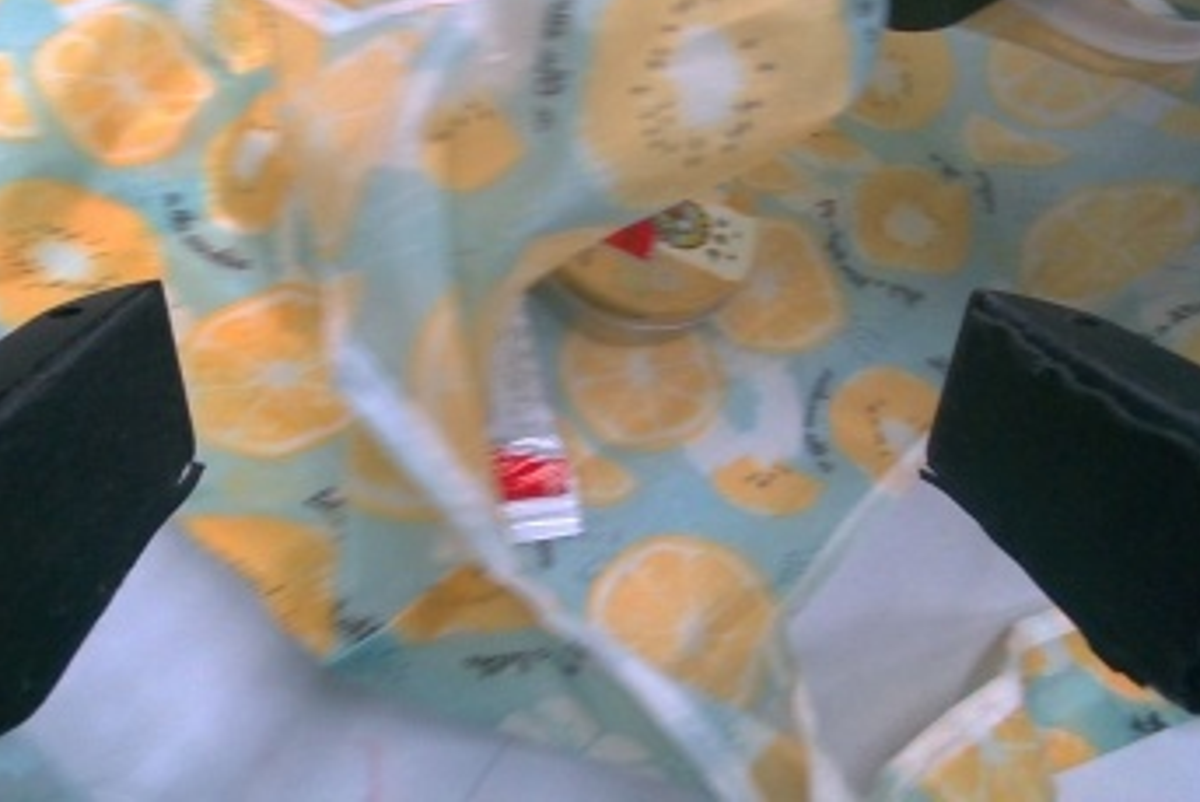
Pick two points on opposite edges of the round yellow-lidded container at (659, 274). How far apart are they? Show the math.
Actual size ≈ 6.0 cm
Edges: (576, 322), (751, 227)
Size in the image = √((751 - 576)² + (322 - 227)²) = 199 px
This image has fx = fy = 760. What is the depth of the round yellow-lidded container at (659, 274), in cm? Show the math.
Depth = focal length × actual size / size in the image = 760 × 6.0 / 199 = 22.9 cm
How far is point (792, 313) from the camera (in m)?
0.240
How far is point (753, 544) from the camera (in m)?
0.207
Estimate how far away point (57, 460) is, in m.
0.066
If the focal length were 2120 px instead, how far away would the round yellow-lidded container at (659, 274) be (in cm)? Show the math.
Depth = focal length × actual size / size in the image = 2120 × 6.0 / 199 = 63.9 cm
